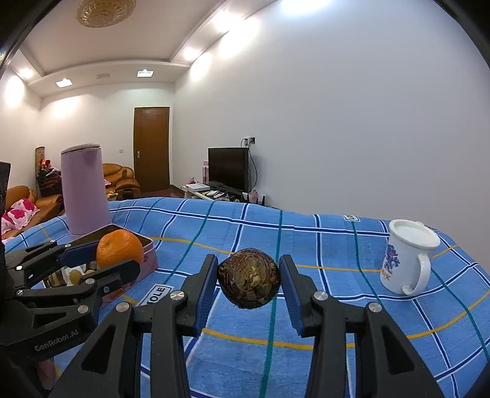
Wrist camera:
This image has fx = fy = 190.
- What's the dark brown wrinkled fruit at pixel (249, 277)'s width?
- 3.7 cm
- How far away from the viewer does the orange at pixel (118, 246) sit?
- 12.6 cm
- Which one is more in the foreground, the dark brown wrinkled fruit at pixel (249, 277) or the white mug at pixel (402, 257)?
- The dark brown wrinkled fruit
